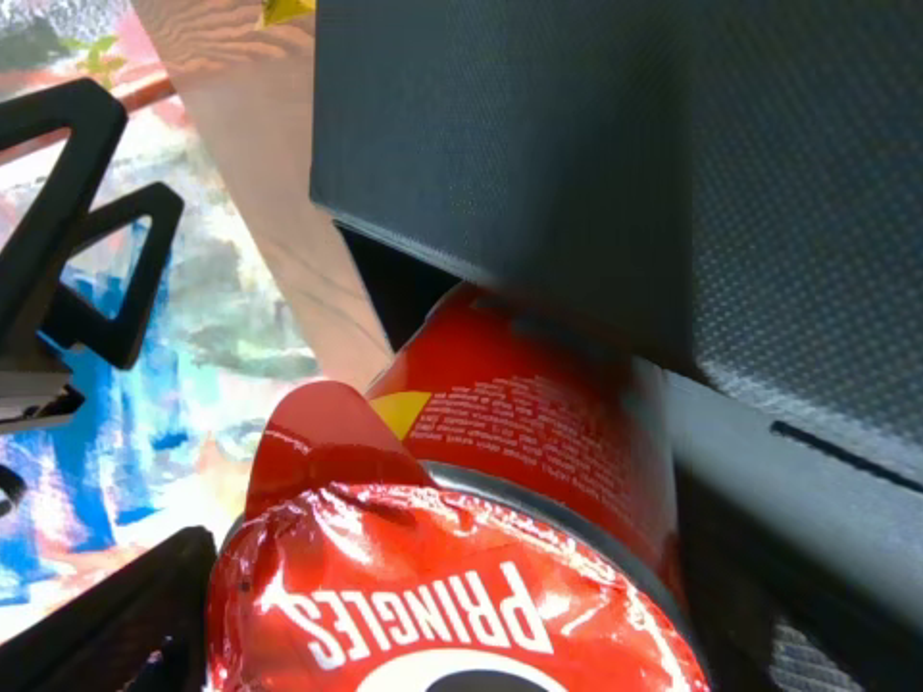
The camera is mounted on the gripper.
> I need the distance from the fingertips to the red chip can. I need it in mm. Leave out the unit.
23
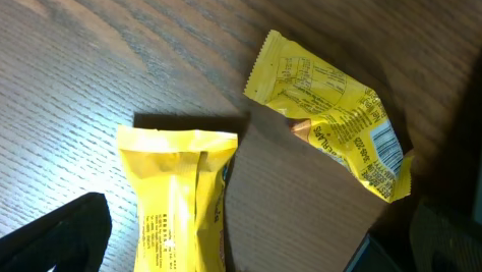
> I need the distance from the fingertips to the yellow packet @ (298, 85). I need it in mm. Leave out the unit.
79
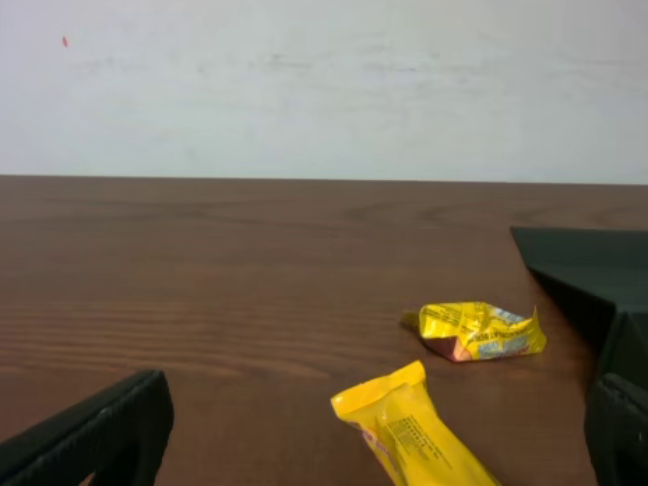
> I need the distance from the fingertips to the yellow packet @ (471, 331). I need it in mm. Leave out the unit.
249
